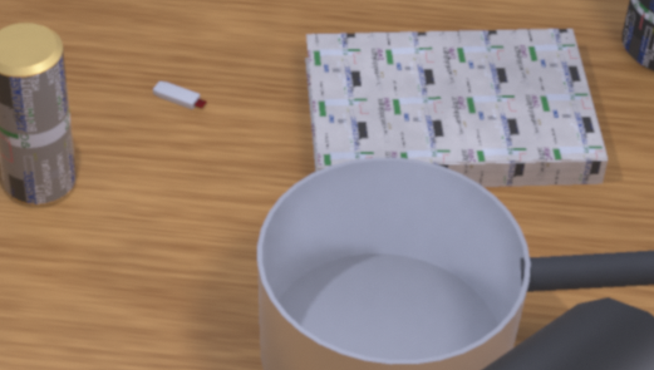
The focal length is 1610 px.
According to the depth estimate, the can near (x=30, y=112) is one hundred eight centimetres from the camera.
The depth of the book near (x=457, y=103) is one hundred twenty centimetres.
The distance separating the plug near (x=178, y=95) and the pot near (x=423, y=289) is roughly twenty-six centimetres.
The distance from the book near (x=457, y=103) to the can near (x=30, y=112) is thirty-two centimetres.
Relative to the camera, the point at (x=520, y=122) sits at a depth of one hundred nineteen centimetres.
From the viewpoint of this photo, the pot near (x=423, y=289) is one hundred eleven centimetres away.
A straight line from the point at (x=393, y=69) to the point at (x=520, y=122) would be eleven centimetres long.
